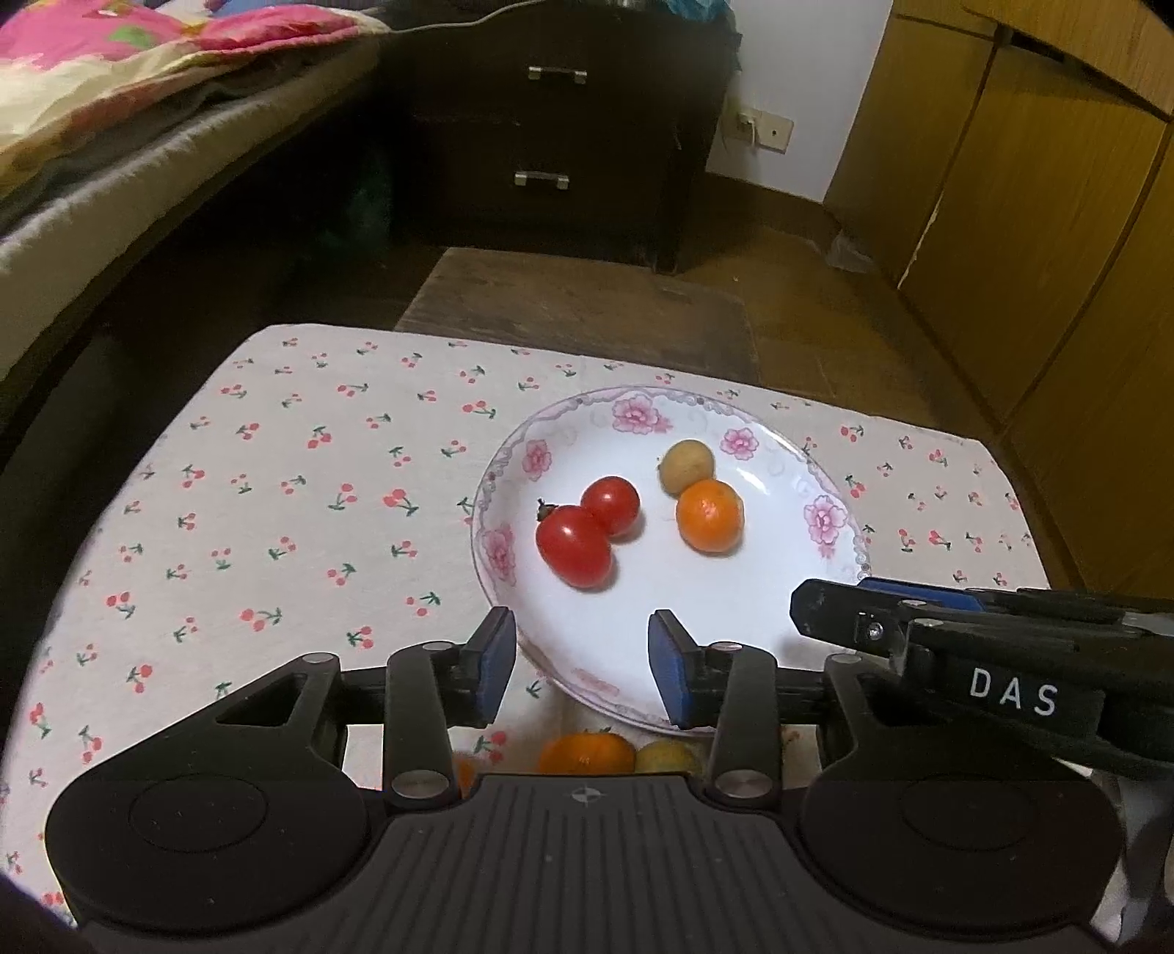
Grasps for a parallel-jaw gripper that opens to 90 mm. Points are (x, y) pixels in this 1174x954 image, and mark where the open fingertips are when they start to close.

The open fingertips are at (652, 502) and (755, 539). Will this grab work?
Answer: Yes

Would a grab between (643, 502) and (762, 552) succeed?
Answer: Yes

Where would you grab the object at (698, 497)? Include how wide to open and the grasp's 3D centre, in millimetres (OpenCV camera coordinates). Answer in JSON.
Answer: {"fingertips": [[654, 501], [752, 554]], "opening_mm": 56, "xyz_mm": [58, 16, 269]}

